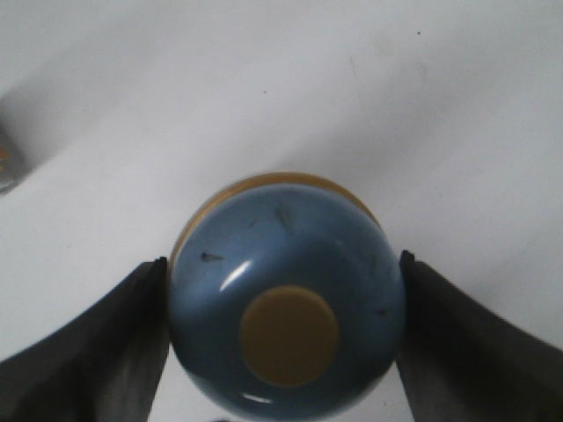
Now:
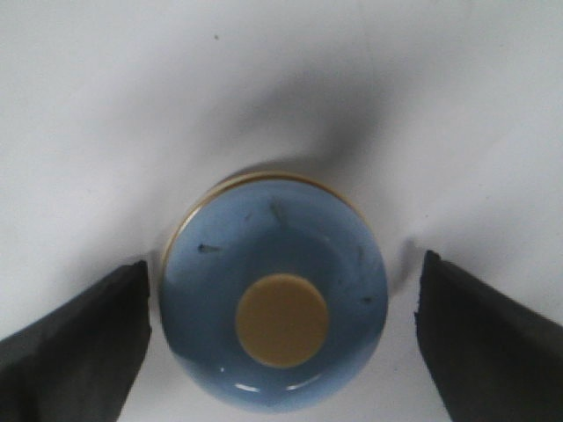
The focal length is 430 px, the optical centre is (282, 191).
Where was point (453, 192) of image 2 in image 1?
[421, 192]
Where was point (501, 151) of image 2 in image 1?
[453, 166]
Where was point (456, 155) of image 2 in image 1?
[423, 168]
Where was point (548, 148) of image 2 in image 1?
[484, 164]
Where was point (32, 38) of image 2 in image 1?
[161, 93]
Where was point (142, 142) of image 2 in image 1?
[223, 157]
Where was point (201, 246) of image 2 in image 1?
moved
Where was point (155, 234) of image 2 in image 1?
hidden
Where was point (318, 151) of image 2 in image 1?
[333, 164]
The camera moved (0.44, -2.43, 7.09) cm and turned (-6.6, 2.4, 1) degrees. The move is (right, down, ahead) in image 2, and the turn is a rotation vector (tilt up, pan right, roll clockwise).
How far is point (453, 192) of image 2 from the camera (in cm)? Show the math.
Same point in image 1: (421, 192)
Lens distortion: small
Corrected for the turn = (421, 192) rotated by (6.6, -2.4, -1) degrees = (402, 140)
Parallax in y = 140 - 192 = -52 px
Pixels from centre = 140 - 191 = -51 px
Depth = (focal length × move down - pixels from centre × move ahead) / parallax = (430 × (-2.43) - (-51) × 7.09) / (-52) = (-1044.9 - (-361.59)) / (-52) = -683.31 / (-52) = 13.1 cm
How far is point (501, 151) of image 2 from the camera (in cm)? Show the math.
Same point in image 1: (453, 166)
Lens distortion: small
Corrected for the turn = (453, 166) rotated by (6.6, -2.4, -1) degrees = (434, 114)
Parallax in x = 434 - 501 = -67 px
Pixels from centre = 434 - 282 = 152 px
Depth = (focal length × move right - pixels from centre × move ahead) / parallax = (430 × 0.44 - 152 × 7.09) / (-67) = (189.2 - 1077.68) / (-67) = -888.48 / (-67) = 13.3 cm
